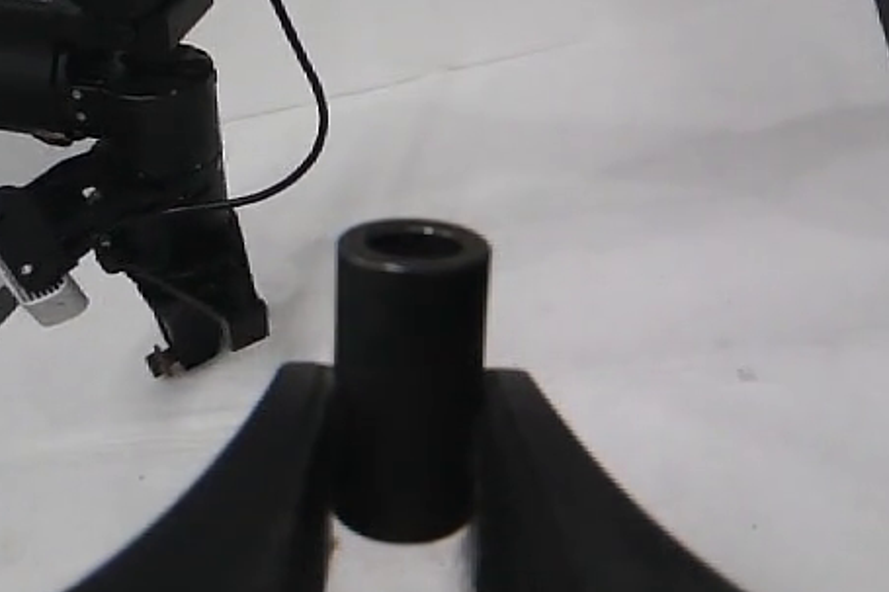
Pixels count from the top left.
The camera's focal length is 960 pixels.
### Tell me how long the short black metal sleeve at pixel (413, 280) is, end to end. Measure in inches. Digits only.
1.4

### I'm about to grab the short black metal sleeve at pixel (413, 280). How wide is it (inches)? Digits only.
0.6

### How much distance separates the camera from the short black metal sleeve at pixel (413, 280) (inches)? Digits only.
4.0

